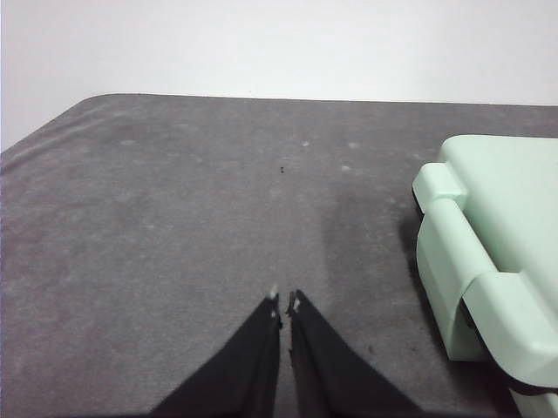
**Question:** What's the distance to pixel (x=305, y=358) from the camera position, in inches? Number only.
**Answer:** 3.4

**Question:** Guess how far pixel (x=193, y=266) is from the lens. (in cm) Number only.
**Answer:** 31.8

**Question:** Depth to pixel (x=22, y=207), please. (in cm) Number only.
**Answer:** 38.5

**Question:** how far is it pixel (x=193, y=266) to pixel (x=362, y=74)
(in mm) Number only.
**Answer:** 486

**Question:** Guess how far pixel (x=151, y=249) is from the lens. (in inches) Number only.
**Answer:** 13.1

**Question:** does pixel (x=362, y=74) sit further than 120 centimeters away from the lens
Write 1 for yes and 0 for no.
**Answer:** 0

